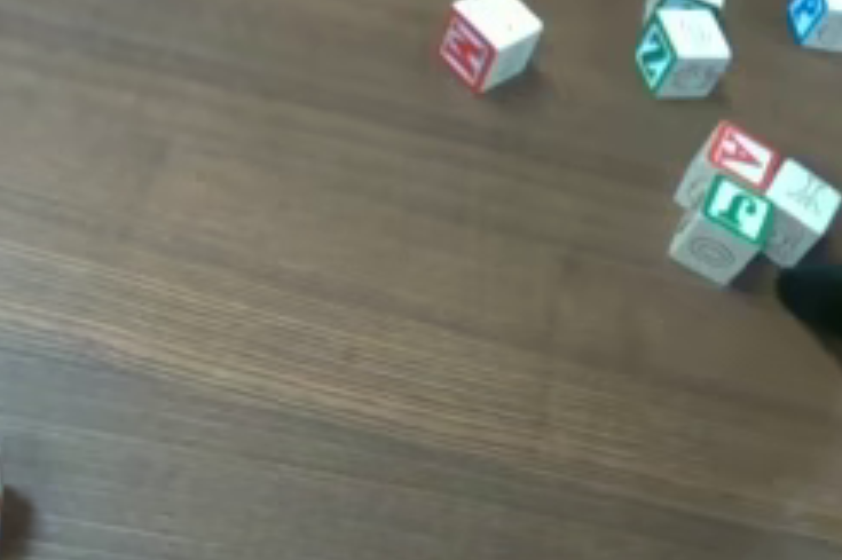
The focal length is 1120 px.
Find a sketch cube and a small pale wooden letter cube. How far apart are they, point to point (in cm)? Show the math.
Sketch cube: pixel (685, 56), depth ~ 50.5 cm
Small pale wooden letter cube: pixel (723, 228), depth ~ 45.8 cm
Offset across the image ~ 8.3 cm
Depth offset = 50.5 - 45.8 = 4.7 cm
Distance = sqrt(offset across the image**2 + depth offset**2) = sqrt(8.3**2 + 4.7**2) = 9.5 cm
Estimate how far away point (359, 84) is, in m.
0.475
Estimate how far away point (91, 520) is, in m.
0.350
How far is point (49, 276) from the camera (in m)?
0.387
